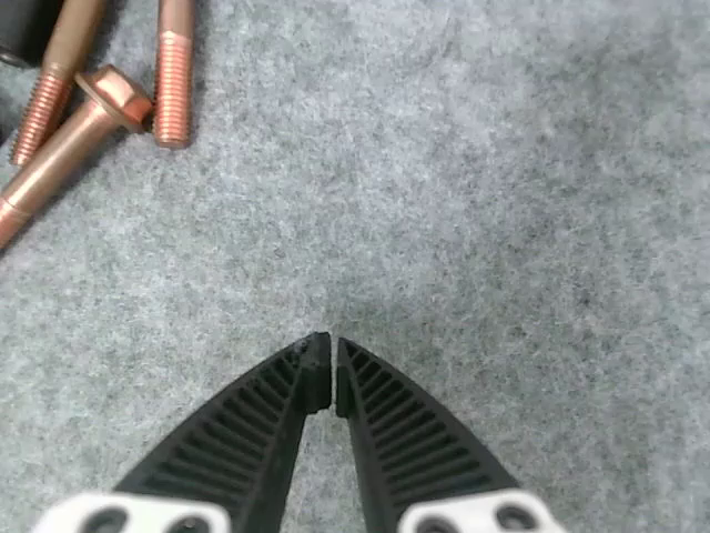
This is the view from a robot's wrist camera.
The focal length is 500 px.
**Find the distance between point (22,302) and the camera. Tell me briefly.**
From the lens, point (22,302) is about 0.141 metres away.

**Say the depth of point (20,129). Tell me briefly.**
The distance from the camera to point (20,129) is 0.138 metres.

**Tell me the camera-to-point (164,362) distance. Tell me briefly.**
Along the camera's viewing axis, point (164,362) is 0.139 metres out.

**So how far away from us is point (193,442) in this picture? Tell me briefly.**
The camera sees point (193,442) at a depth of 0.091 metres.

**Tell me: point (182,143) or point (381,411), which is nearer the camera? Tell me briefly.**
Of point (182,143) and point (381,411), nearest the camera position is point (381,411).

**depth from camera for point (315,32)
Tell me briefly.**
The depth of point (315,32) is 0.147 metres.

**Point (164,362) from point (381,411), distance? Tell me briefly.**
The segment joining point (164,362) and point (381,411) has a length of 0.069 metres.

